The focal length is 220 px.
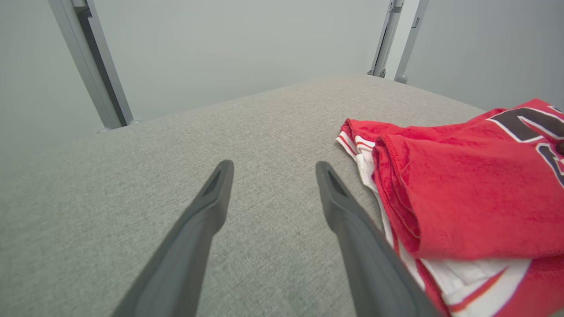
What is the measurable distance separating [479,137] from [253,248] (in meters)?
0.221

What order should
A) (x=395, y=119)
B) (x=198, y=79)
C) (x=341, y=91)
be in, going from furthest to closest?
(x=198, y=79) → (x=341, y=91) → (x=395, y=119)

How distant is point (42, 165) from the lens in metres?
0.205

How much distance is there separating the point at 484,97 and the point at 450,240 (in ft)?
3.165

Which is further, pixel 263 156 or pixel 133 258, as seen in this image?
pixel 263 156

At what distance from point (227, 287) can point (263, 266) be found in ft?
0.075

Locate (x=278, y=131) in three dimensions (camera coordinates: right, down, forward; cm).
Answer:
(-0.3, -2.5, 25.7)

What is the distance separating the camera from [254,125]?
0.271m

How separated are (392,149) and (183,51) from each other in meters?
0.528

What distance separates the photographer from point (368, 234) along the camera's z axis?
0.066m

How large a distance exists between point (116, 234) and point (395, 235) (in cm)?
19.5

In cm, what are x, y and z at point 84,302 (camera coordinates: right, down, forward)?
(-10.6, 8.1, 10.9)

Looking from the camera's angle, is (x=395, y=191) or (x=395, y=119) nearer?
(x=395, y=191)

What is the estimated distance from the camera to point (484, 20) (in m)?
0.734

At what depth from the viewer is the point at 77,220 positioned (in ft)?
0.491

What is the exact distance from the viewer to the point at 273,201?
17.1 centimetres

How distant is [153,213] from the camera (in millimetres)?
157

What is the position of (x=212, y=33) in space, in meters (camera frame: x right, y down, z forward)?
(-0.173, -0.297, 0.535)

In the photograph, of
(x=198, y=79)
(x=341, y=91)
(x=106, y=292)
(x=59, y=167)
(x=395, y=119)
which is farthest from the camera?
(x=198, y=79)

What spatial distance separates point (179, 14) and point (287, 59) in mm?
341

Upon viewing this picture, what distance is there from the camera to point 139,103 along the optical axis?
516 millimetres

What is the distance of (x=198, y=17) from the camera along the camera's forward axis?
500 millimetres
